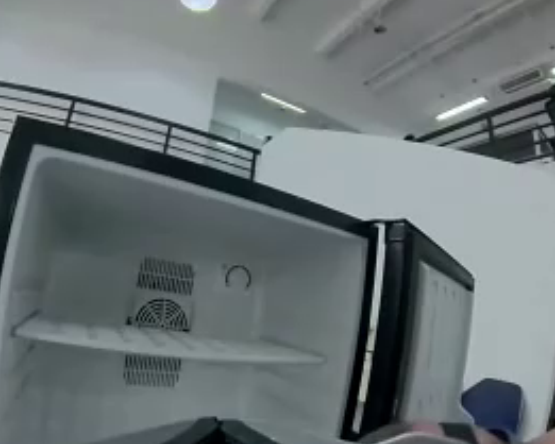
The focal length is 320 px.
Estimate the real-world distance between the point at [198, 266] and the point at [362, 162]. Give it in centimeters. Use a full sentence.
The segment joining the point at [198, 266] and the point at [362, 162] has a length of 301.0 cm.
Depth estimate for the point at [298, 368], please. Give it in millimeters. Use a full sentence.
The z-distance from the camera to the point at [298, 368] is 424 mm.
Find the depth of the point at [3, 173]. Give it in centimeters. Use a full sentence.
From the viewpoint of this photo, the point at [3, 173] is 19.8 cm away.
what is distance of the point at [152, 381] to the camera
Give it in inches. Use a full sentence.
From the viewpoint of this photo, the point at [152, 381] is 16.7 in away.
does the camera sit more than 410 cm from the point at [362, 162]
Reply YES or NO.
NO
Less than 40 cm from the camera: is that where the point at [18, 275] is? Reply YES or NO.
YES
